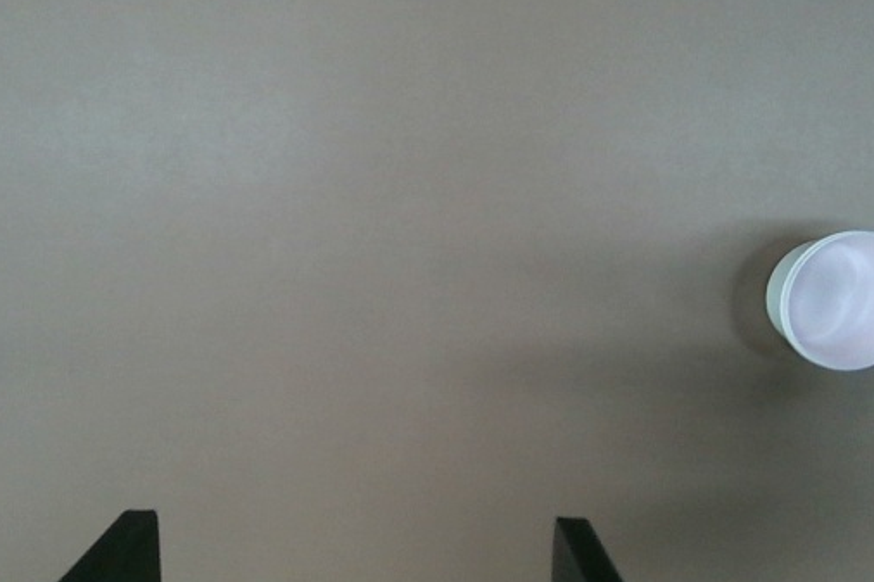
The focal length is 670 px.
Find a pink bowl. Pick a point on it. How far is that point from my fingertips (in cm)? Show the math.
Where the fingertips would meet: pixel (357, 555), depth ≈ 16.4 cm
Pink bowl: pixel (850, 301), depth ≈ 58.8 cm
Ahead = object depth − fingertip depth = 58.8 − 16.4 = 42.4 cm
Right of the fingertips ≈ 41.0 cm
Down from the fingertips ≈ -6.4 cm
Total distance = √(ahead² + right² + down²) = √(42.4² + 41.0² + (-6.4)²) = 59.3 cm
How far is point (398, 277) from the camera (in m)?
0.60
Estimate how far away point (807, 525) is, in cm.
63.6
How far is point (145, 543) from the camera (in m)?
0.15
